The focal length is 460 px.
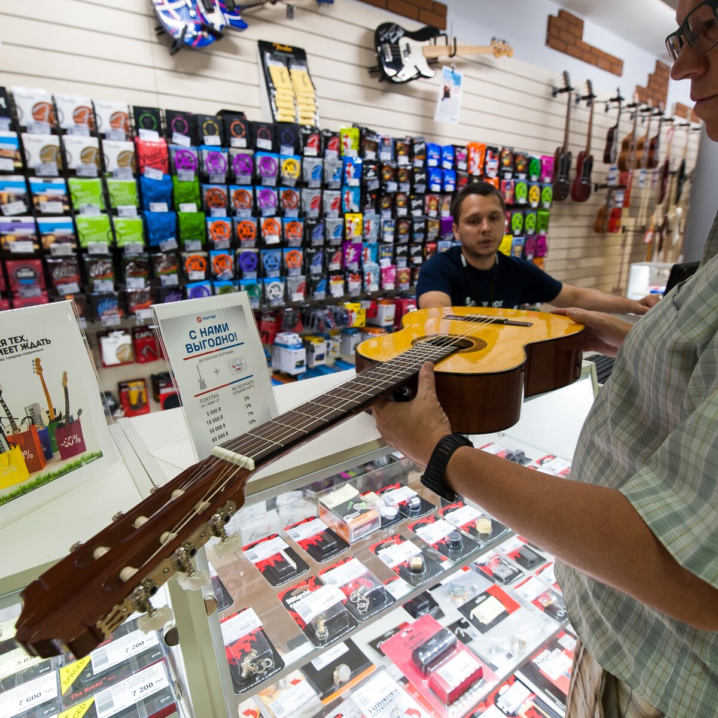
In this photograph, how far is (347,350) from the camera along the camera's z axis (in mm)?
3498

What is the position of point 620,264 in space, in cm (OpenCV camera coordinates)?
(362, -131, 636)

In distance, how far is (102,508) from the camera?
738 mm

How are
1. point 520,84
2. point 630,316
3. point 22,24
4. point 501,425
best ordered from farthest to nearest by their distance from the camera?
point 520,84 > point 630,316 > point 22,24 > point 501,425

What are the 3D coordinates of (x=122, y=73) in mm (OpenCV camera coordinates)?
(-1292, -1561, 2514)

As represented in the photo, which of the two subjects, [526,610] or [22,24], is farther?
[22,24]

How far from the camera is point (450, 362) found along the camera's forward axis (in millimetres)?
1027

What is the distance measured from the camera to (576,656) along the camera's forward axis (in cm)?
92

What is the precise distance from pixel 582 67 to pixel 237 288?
4.91 m

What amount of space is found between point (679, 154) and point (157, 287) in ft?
26.0

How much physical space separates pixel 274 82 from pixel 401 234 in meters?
1.34

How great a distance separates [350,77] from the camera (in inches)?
133

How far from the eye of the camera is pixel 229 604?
1174mm

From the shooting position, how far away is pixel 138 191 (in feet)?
8.13

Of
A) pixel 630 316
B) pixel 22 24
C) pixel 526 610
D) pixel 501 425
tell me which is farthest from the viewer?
pixel 630 316

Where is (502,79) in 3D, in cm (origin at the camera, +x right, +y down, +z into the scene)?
(134, -261, 430)

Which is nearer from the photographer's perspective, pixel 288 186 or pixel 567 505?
pixel 567 505

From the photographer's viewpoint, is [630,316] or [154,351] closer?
[154,351]

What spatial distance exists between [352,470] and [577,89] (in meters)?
5.44

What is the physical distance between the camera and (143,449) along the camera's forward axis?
95 cm

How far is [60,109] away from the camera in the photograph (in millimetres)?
2203

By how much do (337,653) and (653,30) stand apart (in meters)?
7.30

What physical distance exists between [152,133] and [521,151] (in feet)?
11.6
